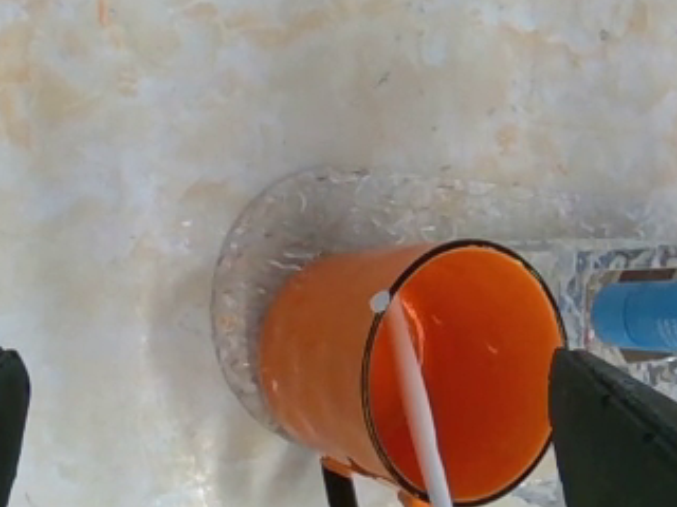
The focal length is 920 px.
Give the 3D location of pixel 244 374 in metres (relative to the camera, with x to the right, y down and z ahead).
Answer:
(-0.038, 0.048, 0.363)

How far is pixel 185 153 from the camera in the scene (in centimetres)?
35.2

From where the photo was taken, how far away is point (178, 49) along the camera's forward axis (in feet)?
1.150

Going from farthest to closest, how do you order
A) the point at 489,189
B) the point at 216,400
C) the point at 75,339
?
the point at 489,189 → the point at 216,400 → the point at 75,339

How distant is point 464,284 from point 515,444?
0.060 meters

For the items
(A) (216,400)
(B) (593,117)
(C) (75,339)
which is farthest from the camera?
(B) (593,117)

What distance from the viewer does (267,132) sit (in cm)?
37.0

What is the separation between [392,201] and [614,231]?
135mm

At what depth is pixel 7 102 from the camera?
0.317 metres

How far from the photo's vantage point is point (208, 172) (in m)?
0.357

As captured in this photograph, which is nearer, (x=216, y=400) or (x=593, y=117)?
(x=216, y=400)

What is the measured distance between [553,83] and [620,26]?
58 millimetres

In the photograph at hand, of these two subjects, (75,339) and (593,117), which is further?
(593,117)

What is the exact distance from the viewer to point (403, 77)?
40.5cm

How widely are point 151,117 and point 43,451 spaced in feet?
0.425

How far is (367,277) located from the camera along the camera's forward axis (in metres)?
0.306

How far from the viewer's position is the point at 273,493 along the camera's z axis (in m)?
0.370

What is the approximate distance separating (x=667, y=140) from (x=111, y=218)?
30.6cm

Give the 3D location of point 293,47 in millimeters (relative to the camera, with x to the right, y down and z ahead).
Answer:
(-19, -85, 376)

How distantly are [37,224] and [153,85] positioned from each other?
0.069 metres

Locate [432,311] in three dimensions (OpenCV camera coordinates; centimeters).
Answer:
(3.6, 2.3, 36.0)

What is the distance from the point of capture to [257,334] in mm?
366

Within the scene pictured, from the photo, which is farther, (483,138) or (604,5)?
(604,5)
